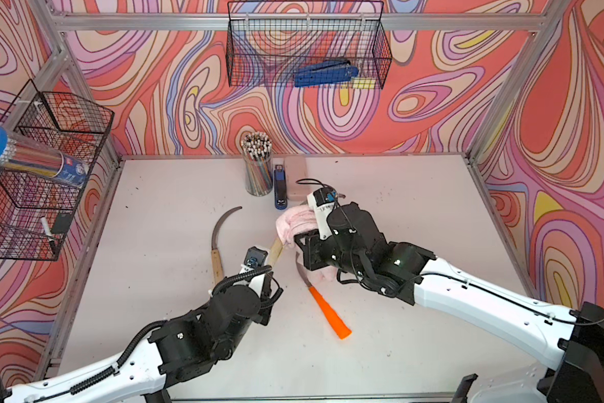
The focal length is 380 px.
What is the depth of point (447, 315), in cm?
53.1
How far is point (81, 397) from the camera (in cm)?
46.2
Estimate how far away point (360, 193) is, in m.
1.13
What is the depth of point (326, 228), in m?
0.72
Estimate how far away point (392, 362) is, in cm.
83.4
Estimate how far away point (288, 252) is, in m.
0.79
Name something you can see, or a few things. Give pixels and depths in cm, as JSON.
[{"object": "cup of coloured pencils", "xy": [258, 172], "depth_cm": 105.1}, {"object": "blue stapler", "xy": [280, 175], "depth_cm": 114.0}, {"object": "blue cap pencil tube", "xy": [74, 171], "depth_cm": 77.5}]
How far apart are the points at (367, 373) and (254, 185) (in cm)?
56.3
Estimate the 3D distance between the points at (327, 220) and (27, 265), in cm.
70.8
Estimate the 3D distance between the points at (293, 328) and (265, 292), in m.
0.26
